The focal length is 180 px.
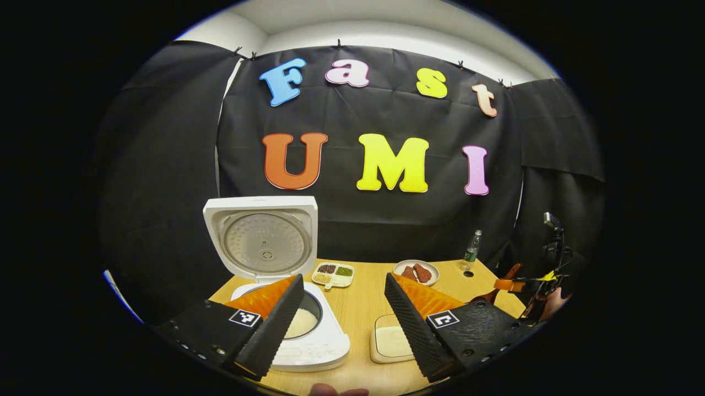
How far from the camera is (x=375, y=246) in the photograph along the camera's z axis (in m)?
0.836

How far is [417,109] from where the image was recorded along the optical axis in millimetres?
702

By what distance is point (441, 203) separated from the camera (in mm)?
771

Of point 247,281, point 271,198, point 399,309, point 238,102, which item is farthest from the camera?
point 238,102

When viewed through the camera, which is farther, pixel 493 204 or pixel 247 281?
pixel 493 204

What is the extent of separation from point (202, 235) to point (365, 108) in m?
1.052

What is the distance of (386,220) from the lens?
31.93 inches

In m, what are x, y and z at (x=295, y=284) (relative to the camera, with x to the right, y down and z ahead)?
(-0.045, 0.077, 0.123)

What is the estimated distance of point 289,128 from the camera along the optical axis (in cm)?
72.9

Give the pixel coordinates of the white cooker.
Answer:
(314, 346)

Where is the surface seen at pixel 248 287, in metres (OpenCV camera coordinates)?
(-0.248, 0.238, 0.324)

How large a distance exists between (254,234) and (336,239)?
0.549 metres

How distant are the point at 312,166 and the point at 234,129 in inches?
19.03

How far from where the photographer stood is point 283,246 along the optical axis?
1.168 ft

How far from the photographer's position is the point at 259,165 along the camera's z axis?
749mm

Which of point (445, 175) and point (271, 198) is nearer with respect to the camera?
point (271, 198)

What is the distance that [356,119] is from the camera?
0.741 metres

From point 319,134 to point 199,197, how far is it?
2.191 ft
